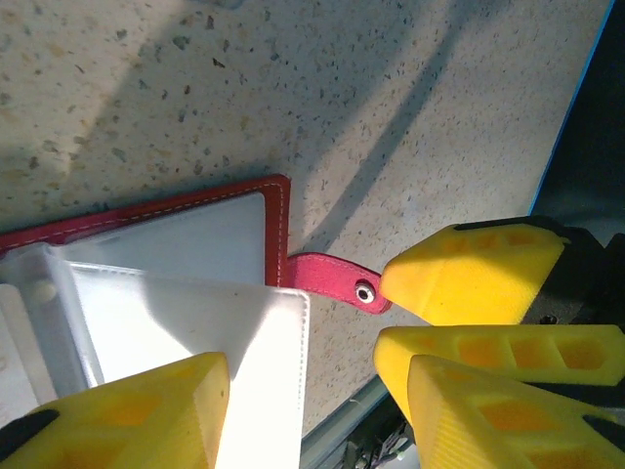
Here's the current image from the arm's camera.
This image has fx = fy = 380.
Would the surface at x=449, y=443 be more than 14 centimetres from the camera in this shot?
Nope
